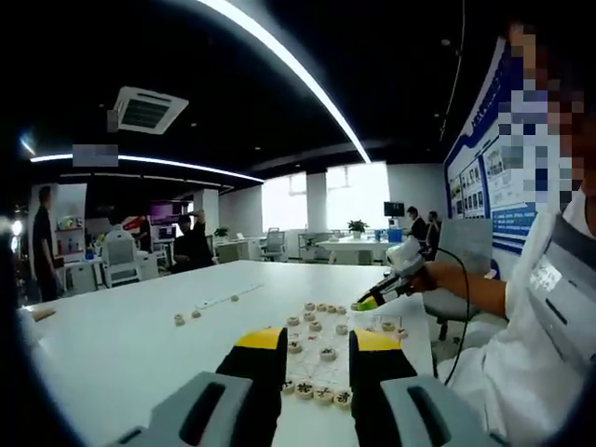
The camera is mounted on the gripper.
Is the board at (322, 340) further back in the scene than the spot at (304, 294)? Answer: no
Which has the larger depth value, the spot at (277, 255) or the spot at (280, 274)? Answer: the spot at (277, 255)
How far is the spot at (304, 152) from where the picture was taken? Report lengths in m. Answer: 4.46m
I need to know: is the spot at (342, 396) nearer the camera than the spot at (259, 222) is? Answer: yes
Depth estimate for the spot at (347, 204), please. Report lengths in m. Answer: 4.96m
